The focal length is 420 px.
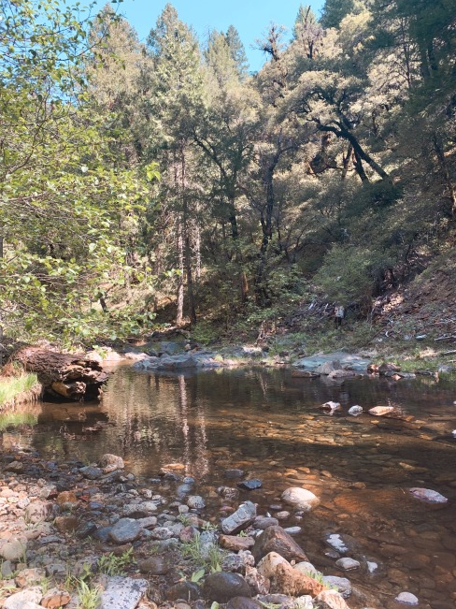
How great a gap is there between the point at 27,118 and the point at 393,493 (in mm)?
6054

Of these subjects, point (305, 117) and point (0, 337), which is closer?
point (0, 337)

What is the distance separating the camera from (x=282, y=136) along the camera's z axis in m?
26.1

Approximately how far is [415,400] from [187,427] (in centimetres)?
509

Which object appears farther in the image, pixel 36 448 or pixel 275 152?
pixel 275 152

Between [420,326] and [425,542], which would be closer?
[425,542]

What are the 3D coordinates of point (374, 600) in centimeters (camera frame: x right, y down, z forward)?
(107, 215, 305)

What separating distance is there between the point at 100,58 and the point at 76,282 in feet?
8.39

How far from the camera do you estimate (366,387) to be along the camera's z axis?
11.3m

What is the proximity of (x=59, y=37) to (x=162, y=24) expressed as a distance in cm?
5027

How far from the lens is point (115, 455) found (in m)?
6.59

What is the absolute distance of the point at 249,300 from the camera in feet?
86.8

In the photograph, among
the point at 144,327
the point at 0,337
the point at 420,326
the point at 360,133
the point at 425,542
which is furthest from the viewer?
the point at 360,133

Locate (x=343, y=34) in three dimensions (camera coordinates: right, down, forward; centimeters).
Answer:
(695, -1626, 2533)

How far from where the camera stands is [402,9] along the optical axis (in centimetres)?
1867

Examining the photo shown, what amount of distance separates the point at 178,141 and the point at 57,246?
918 inches

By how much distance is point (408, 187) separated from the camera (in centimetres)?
2082

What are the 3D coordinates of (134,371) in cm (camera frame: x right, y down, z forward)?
(-392, 281, 1745)

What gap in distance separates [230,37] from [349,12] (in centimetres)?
3024

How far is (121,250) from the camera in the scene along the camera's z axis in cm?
449

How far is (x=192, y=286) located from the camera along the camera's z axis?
28.4m

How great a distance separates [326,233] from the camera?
2661cm

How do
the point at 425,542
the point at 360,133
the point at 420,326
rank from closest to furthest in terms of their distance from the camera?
the point at 425,542 → the point at 420,326 → the point at 360,133
